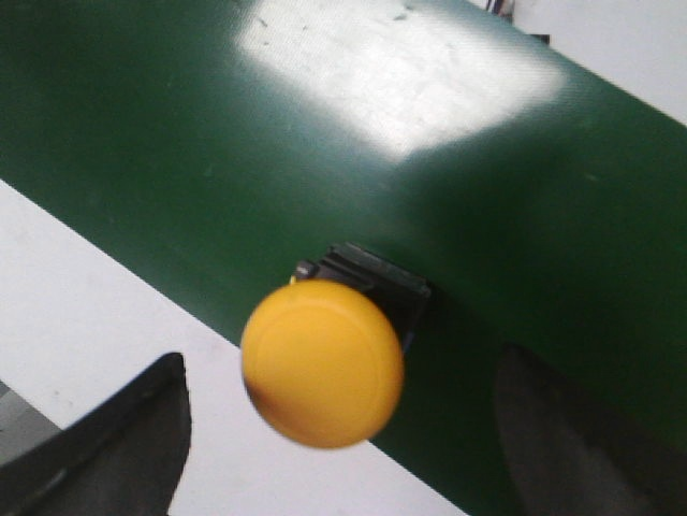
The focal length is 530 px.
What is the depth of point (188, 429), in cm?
11.1
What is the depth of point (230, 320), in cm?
20.6
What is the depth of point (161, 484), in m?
0.10
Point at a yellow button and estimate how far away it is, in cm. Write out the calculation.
Position in the image: (320, 349)
Edges: (322, 281), (322, 446)
Size in the image = 446 - 281 = 165 px
True size ≈ 3.4 cm
Depth = focal length × true size / size in the image = 530 × 3.4 / 165 = 10.9 cm
